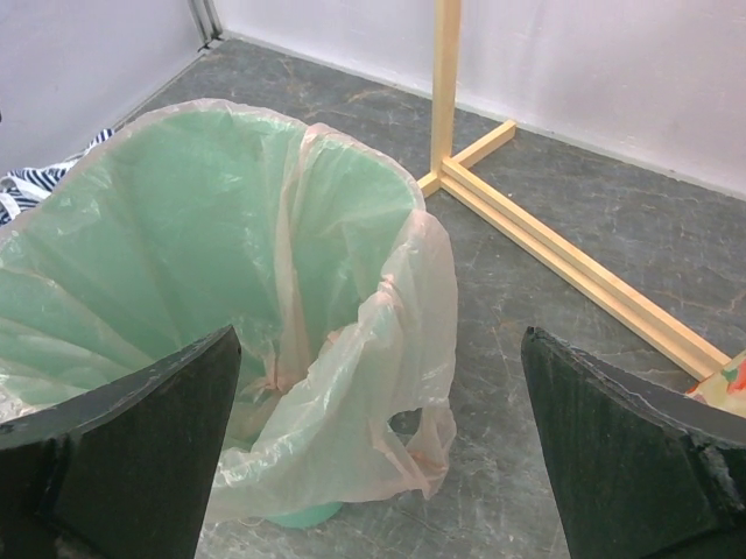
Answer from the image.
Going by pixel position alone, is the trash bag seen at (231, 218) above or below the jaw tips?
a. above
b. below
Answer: a
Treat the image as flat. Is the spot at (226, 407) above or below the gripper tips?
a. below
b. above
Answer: a
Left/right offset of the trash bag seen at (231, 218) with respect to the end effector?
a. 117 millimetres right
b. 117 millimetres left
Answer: b
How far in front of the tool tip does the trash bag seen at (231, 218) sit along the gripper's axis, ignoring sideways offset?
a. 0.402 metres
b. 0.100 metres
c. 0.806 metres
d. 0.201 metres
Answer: d
